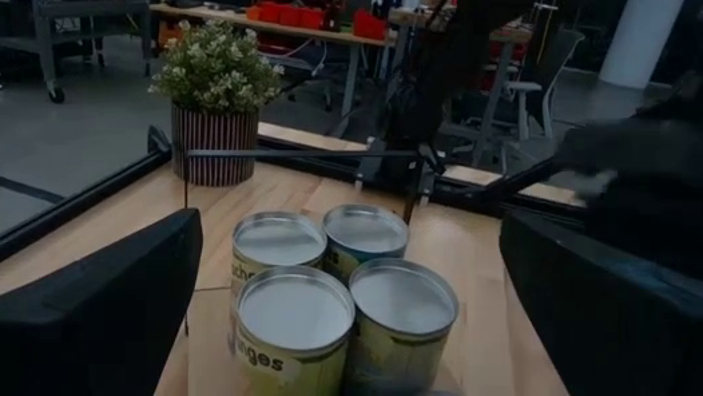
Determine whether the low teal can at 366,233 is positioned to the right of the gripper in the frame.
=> yes
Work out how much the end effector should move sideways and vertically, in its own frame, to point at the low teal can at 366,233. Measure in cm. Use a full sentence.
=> Aligning the claw with the low teal can at 366,233 in the tool frame takes 2.5 centimetres right and 11.3 centimetres down.
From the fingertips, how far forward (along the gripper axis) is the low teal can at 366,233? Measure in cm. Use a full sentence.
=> Only counting the approach direction, the low teal can at 366,233 is forward of the fingertip plane by 19.8 centimetres.
